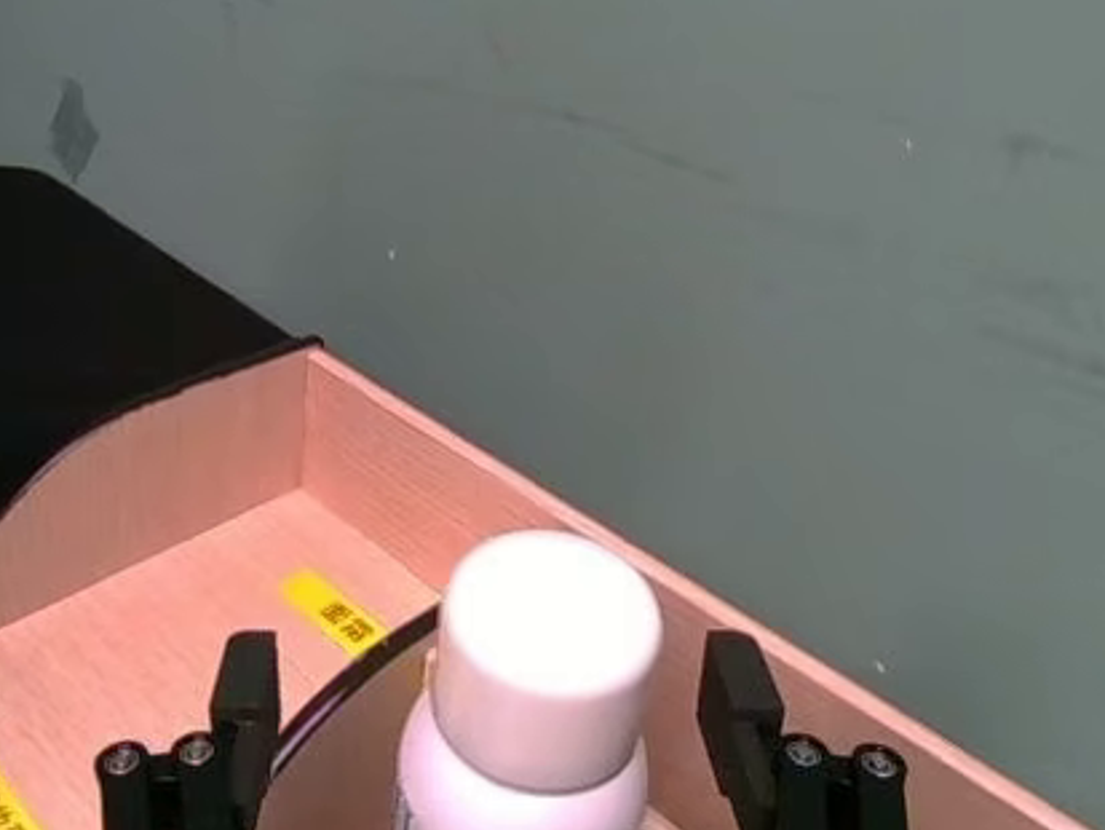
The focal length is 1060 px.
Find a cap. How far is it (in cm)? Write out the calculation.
Position in the image: (547, 622)
Opposite edges: (511, 787), (572, 537)
Span in pixels = sqrt((572 - 511)^2 + (787 - 537)^2) = 257 px
Real span: about 4.0 cm
Depth = focal length * real span / span in pixels = 1060 * 4.0 / 257 = 16.5 cm
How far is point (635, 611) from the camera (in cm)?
16.5
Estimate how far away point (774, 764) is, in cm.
14.0
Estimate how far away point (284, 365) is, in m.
0.331
